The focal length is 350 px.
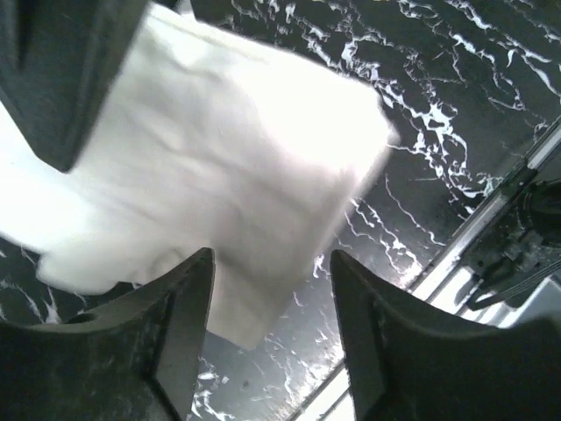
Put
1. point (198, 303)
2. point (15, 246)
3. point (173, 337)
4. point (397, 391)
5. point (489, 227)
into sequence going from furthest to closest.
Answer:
point (489, 227)
point (15, 246)
point (198, 303)
point (173, 337)
point (397, 391)

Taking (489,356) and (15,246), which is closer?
(489,356)

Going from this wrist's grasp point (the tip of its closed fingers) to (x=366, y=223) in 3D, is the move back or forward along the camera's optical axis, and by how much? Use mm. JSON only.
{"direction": "forward", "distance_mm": 186}

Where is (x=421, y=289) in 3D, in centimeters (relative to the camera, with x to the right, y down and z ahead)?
(14.1, 7.3, 32.8)

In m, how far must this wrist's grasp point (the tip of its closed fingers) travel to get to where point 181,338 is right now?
0.059

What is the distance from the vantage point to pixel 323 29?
36.7 cm

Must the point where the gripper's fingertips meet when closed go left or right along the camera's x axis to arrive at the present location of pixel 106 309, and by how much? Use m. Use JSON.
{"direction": "left", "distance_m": 0.038}

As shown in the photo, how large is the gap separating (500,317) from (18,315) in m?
0.447

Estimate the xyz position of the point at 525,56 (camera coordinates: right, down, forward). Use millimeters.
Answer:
(278, -173, 375)

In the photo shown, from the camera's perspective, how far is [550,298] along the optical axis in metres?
0.332

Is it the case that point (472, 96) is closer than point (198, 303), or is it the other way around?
point (198, 303)

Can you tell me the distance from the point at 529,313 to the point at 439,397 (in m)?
0.354

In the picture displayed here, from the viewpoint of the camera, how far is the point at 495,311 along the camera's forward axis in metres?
0.326

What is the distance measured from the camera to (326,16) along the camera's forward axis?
369 millimetres

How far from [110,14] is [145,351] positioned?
76 mm

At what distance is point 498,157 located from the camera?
354mm

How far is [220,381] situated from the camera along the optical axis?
0.306m

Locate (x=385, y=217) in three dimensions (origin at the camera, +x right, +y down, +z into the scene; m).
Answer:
(0.109, 0.004, 0.337)

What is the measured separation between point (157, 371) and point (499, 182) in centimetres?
38.0

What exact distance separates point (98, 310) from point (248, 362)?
0.835 ft

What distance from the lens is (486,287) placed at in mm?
326

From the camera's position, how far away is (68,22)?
8.6 cm

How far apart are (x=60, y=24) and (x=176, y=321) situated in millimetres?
83

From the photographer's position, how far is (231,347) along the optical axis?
1.022ft

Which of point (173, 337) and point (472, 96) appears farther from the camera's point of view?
point (472, 96)

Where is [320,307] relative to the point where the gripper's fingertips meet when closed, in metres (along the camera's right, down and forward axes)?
(0.044, 0.069, 0.171)

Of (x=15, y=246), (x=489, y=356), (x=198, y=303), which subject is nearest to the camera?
(x=489, y=356)
